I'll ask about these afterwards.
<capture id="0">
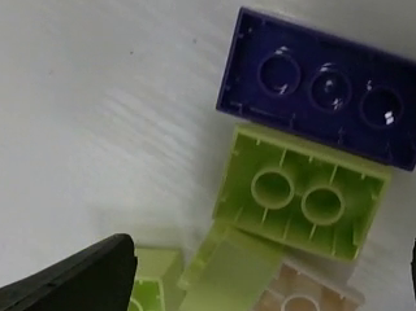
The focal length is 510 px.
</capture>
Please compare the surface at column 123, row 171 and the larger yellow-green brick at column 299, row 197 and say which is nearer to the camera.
Closer: the larger yellow-green brick at column 299, row 197
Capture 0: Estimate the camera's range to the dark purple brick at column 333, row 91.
The dark purple brick at column 333, row 91 sits about 14.9 centimetres away.
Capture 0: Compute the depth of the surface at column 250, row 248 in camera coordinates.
The depth is 15.4 centimetres.
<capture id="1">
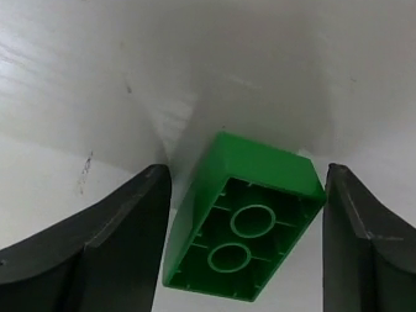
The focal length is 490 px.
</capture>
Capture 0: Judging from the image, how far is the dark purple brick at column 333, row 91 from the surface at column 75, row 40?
Looks like 8.7 centimetres.
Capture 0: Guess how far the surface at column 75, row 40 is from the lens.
Estimated at 17.7 centimetres.
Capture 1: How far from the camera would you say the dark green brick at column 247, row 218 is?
The camera is 14.1 centimetres from the dark green brick at column 247, row 218.
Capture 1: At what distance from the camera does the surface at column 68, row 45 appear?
It's about 12.6 centimetres away.
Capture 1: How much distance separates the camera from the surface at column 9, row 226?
It's about 16.1 centimetres away.
